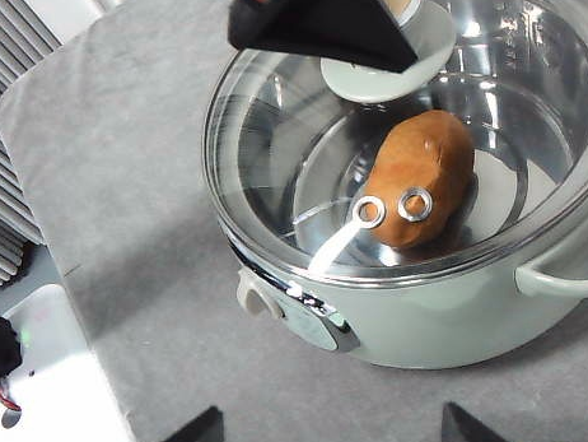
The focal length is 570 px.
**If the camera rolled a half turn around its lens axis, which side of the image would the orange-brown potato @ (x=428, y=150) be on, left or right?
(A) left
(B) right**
A

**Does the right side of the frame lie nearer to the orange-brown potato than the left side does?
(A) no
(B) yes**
B

